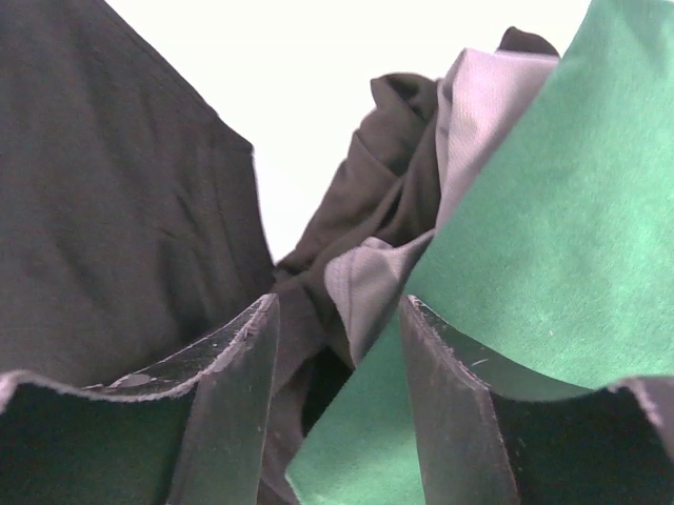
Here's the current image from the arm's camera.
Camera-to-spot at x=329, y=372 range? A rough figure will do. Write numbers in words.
nineteen centimetres

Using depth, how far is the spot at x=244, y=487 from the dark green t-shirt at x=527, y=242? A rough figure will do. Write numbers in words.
ten centimetres

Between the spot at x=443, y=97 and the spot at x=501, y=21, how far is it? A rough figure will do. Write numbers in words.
seven centimetres

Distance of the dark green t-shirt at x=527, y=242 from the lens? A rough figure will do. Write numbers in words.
thirteen centimetres

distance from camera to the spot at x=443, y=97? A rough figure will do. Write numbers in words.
fifteen centimetres

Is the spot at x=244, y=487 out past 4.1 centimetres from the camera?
yes

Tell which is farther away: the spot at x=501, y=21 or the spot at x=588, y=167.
the spot at x=501, y=21

